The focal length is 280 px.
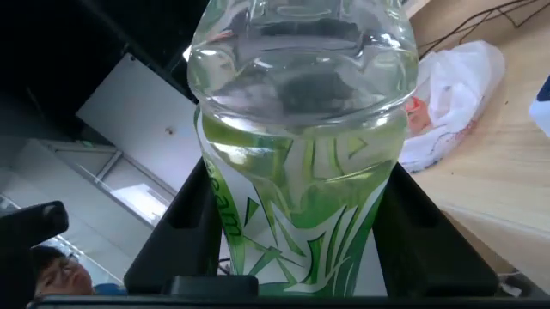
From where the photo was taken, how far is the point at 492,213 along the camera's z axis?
0.33m

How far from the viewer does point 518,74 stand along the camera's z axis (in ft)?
1.46

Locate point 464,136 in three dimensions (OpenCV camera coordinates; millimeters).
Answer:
(321, -32, 464)

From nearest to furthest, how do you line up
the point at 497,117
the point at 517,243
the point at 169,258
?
the point at 169,258, the point at 517,243, the point at 497,117

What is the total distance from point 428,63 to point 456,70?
0.378ft

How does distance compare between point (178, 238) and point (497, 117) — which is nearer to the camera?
point (178, 238)

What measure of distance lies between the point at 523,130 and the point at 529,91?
7.8cm

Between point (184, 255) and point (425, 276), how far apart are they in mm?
60

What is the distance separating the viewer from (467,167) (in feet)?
1.37

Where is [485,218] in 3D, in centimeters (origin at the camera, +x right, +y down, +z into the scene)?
(26.0, 7.8, 34.0)

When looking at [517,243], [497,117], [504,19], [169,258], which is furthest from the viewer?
[504,19]

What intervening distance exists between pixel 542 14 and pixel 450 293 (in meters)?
0.67

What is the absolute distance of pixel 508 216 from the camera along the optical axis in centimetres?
31.3

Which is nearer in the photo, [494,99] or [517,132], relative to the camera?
[517,132]

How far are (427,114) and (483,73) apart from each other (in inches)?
6.27

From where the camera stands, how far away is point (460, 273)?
6.5cm

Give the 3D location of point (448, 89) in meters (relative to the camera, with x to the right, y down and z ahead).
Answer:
(0.318, -0.119, 0.504)

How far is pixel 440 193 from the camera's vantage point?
0.44 m

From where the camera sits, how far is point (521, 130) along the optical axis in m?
0.37

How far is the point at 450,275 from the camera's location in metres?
0.07

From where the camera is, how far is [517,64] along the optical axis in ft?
1.50

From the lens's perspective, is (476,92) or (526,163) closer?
(526,163)
